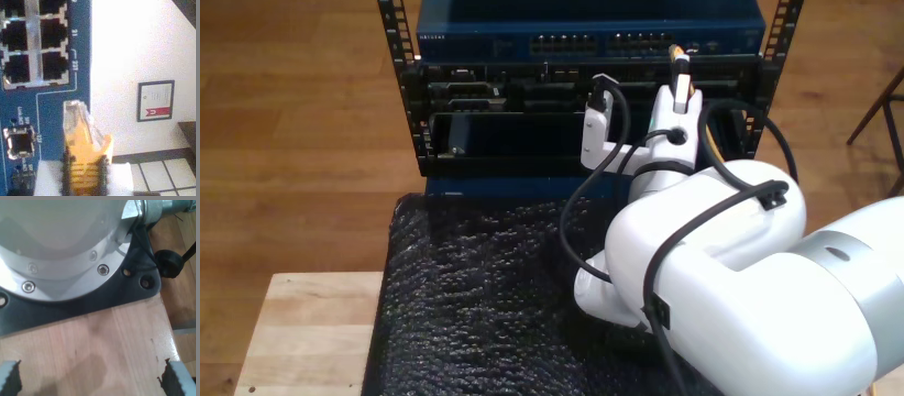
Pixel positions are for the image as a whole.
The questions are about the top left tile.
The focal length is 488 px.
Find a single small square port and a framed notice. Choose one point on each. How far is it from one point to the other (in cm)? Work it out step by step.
Single small square port: at (20, 142), depth ~ 20.2 cm
Framed notice: at (156, 100), depth ~ 352.4 cm
Offset in the image plane ~ 55.5 cm
Depth offset = 352.4 - 20.2 = 332.2 cm
Distance = sqrt(offset in the image plane**2 + depth offset**2) = sqrt(55.5**2 + 332.2**2) = 336.8 cm
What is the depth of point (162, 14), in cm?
307.1
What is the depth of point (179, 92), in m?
3.483
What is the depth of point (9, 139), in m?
0.201
